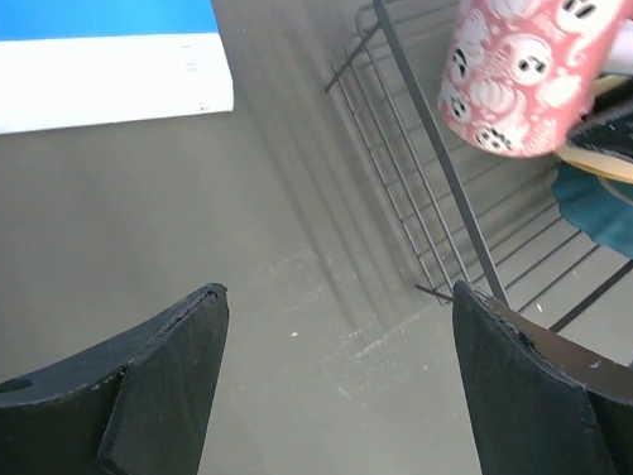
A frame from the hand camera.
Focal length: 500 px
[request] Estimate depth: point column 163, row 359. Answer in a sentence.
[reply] The camera is separated from point column 163, row 359 by 9.8cm.
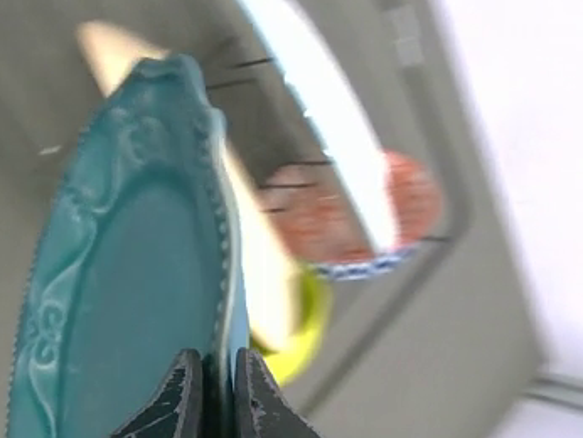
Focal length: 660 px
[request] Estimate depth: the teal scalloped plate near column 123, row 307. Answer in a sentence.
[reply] The camera is separated from the teal scalloped plate near column 123, row 307 by 18.6cm.
